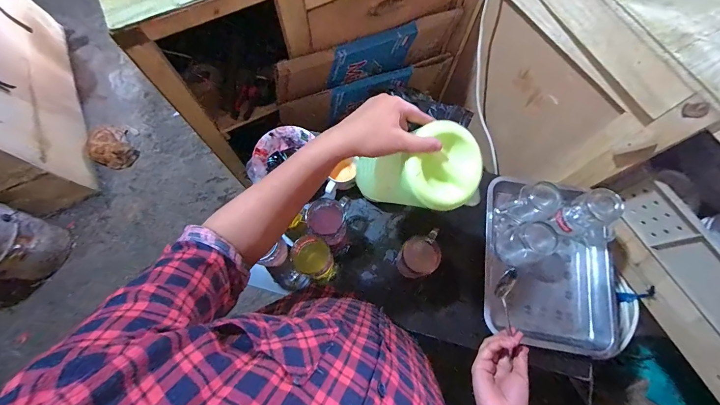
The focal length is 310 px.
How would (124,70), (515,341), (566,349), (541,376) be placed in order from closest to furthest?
(515,341), (566,349), (541,376), (124,70)

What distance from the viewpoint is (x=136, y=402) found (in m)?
0.196

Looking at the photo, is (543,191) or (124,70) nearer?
(543,191)

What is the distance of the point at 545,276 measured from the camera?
69.3 centimetres

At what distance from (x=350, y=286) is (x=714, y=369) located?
2.682ft

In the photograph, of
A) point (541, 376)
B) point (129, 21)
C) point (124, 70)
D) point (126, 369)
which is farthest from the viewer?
point (124, 70)

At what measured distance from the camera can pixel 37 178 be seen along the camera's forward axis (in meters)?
1.433

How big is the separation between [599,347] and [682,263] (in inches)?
11.24

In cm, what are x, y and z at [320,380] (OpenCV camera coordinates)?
(-3.1, 13.9, 24.6)

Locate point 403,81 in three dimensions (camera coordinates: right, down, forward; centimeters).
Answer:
(12.9, -35.6, 92.8)

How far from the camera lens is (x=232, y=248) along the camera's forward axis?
38.8 centimetres

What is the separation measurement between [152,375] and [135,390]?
1.2cm

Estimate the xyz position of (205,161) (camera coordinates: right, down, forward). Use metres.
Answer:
(-0.831, -0.217, 1.683)

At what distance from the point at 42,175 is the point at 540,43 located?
2.031 metres

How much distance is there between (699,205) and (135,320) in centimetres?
108.4

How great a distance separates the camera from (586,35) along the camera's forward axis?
0.601m

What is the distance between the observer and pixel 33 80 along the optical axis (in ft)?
4.867

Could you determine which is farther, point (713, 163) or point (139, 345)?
point (713, 163)

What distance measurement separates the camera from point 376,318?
427mm

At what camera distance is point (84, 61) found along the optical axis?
6.369ft

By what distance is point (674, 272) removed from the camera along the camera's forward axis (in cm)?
70.3

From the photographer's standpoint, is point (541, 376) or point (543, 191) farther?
point (541, 376)

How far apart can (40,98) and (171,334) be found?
83.27 inches
